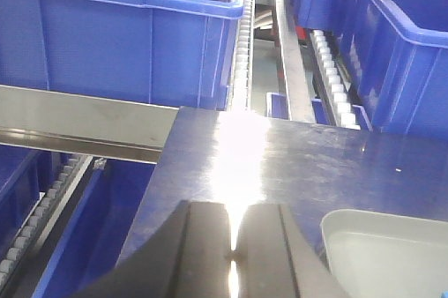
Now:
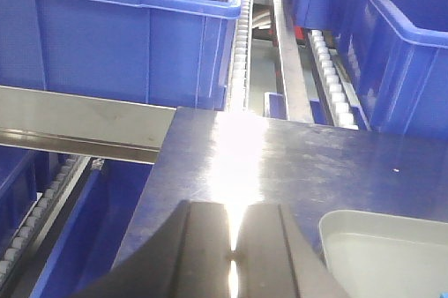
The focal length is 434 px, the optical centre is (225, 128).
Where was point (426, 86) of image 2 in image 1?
[428, 86]
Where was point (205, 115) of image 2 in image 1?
[208, 115]
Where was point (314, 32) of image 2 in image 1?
[316, 32]
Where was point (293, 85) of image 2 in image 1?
[295, 85]
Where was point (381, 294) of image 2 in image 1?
[383, 293]
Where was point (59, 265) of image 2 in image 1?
[61, 265]
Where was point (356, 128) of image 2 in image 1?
[358, 128]
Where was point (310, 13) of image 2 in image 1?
[312, 13]
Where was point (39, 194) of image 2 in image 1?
[41, 194]
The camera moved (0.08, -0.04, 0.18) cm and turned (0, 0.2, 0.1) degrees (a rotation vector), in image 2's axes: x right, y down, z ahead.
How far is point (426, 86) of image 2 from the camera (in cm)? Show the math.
Same point in image 1: (428, 86)
Lens distortion: small
Without the rotation = (428, 86) rotated by (0, -0.2, -0.1) degrees = (426, 86)
Parallax in x = 426 - 426 = 0 px, too small to triangulate
Depth ≈ 53.2 cm
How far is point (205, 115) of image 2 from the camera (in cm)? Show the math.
Same point in image 1: (208, 115)
Lens distortion: small
Without the rotation = (208, 115) rotated by (0, -0.2, -0.1) degrees = (206, 115)
Parallax in x = 206 - 205 = 1 px, too small to triangulate
Depth ≈ 54.6 cm
